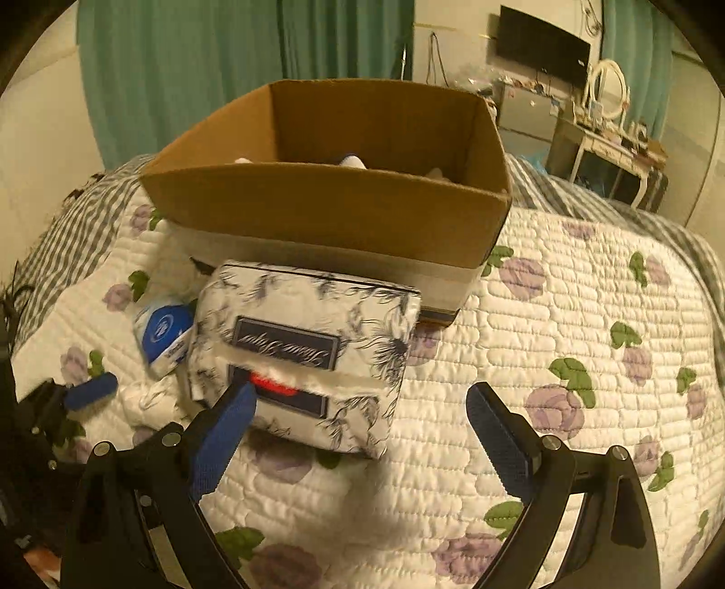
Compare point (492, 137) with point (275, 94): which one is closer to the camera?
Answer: point (492, 137)
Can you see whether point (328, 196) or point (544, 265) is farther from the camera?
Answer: point (544, 265)
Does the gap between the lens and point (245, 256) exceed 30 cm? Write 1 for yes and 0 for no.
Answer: 0
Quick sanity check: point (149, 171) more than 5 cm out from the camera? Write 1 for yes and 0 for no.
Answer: 1
